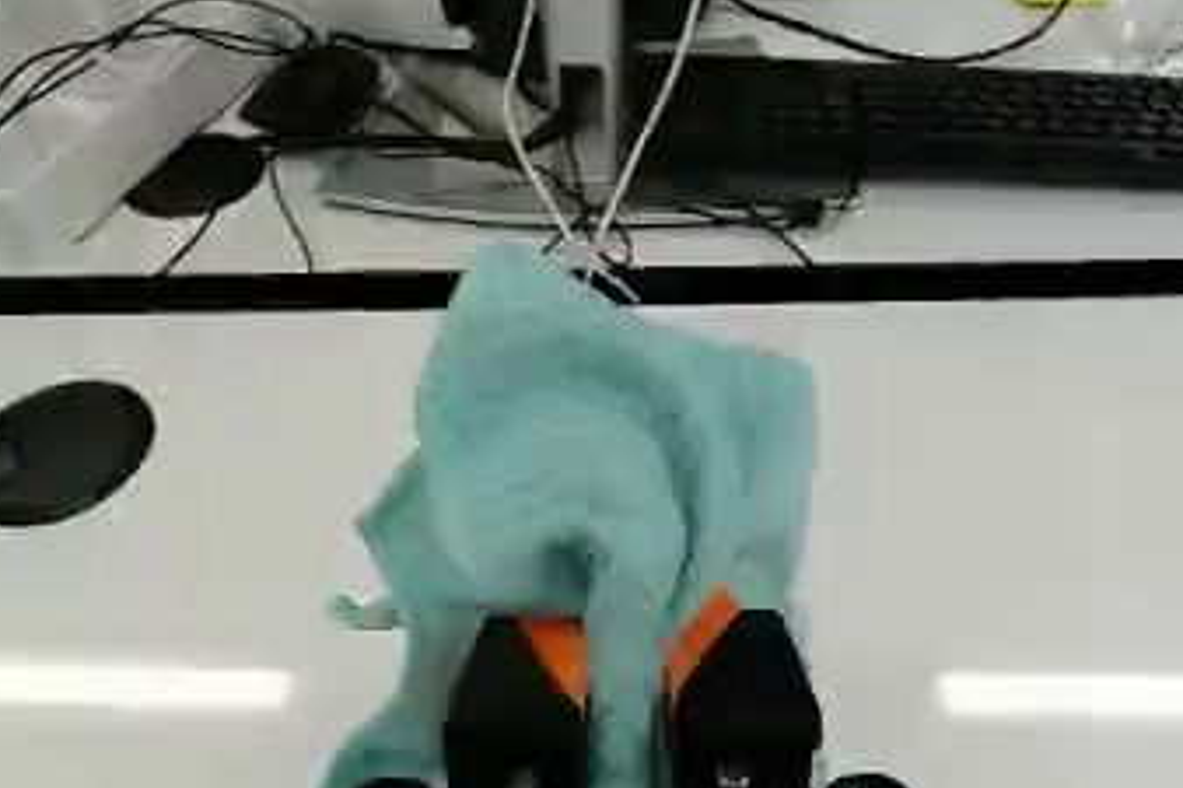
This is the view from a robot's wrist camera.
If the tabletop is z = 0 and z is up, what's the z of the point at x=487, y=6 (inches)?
2.5 inches
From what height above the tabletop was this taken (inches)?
13.0 inches
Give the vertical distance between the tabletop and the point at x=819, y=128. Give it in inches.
1.3 inches
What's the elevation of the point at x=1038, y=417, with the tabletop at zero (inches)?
0.0 inches
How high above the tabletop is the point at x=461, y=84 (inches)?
0.7 inches
